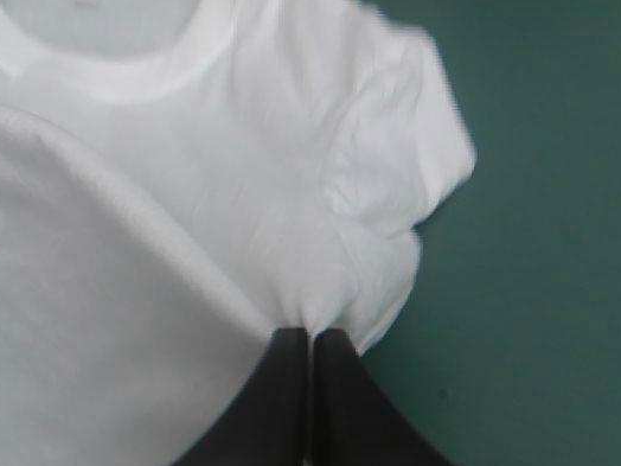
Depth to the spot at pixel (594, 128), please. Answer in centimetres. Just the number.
31.3
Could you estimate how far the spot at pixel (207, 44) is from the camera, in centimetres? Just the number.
30.6
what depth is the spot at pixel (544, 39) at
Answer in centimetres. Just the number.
31.9
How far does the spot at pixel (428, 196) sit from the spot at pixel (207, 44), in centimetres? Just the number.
14.0
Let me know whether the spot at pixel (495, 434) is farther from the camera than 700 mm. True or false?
False.
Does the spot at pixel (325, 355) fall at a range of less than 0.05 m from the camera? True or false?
False.
